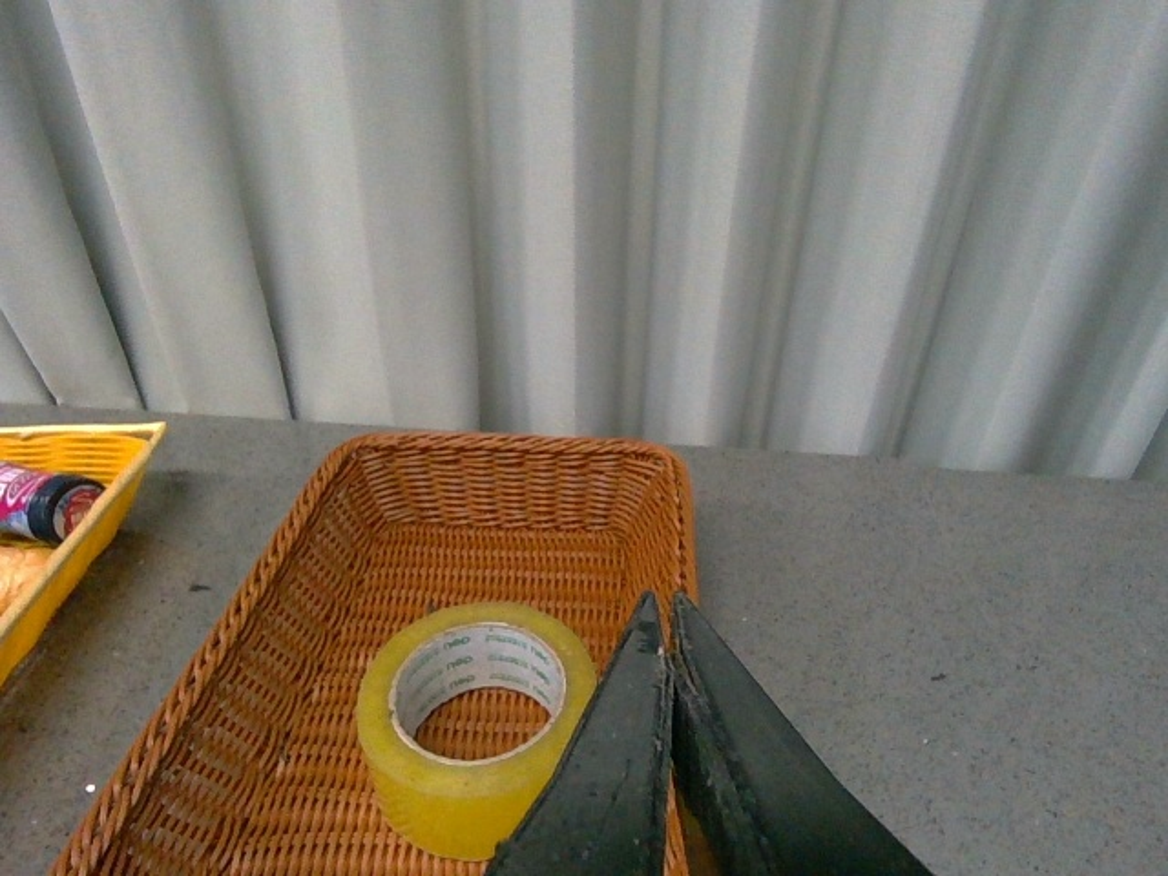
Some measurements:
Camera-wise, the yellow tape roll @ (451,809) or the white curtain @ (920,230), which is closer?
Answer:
the yellow tape roll
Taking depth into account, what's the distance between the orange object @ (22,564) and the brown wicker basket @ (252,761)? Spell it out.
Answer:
twenty-two centimetres
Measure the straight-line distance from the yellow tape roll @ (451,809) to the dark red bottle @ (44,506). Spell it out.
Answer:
thirty-six centimetres
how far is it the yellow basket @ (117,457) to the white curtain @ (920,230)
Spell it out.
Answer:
sixty-one centimetres
